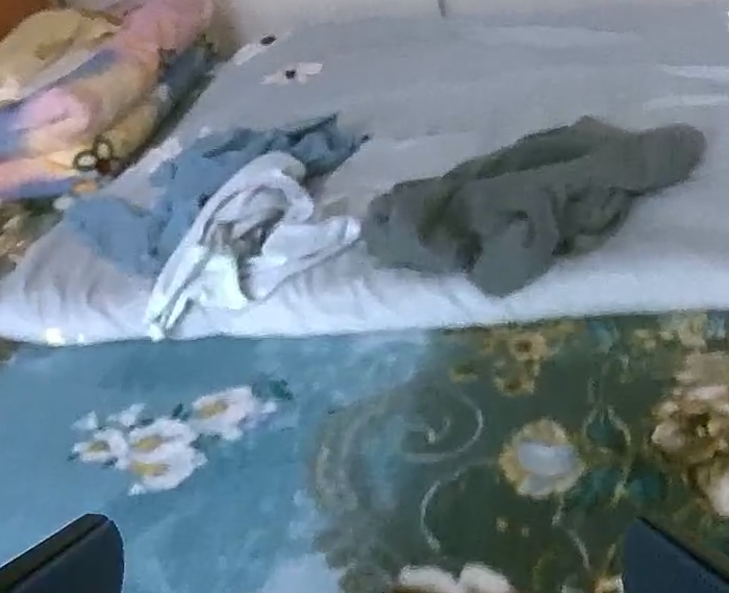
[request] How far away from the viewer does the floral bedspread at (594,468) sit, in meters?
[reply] 0.586 m or so.
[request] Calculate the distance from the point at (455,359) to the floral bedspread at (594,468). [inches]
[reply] 7.8 in or so.
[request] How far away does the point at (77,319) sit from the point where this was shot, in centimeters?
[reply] 90.8 cm, roughly.
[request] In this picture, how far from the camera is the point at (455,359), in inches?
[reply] The camera is 29.3 in from the point at (455,359).
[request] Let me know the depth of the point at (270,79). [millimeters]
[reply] Approximately 1523 mm.
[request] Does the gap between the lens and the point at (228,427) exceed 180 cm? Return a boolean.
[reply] False
